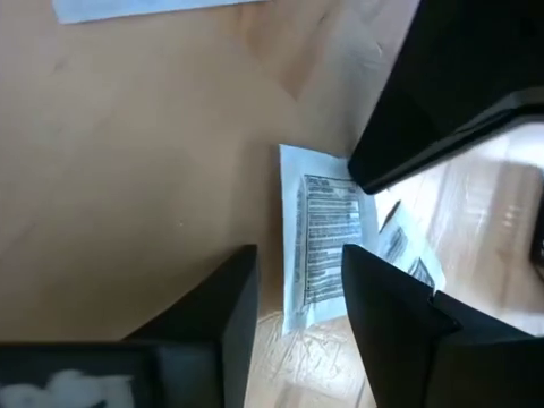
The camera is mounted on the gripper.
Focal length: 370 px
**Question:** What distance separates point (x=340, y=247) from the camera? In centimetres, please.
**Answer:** 13.0 centimetres.

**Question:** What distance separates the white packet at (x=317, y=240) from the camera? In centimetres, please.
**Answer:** 12.2 centimetres.

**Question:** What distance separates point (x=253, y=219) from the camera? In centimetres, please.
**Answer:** 10.8 centimetres.

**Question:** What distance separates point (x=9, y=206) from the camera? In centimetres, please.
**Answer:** 7.0 centimetres.

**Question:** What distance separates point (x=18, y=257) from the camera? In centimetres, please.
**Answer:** 7.2 centimetres.

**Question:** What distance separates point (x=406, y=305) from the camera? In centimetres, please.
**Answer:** 7.0 centimetres.

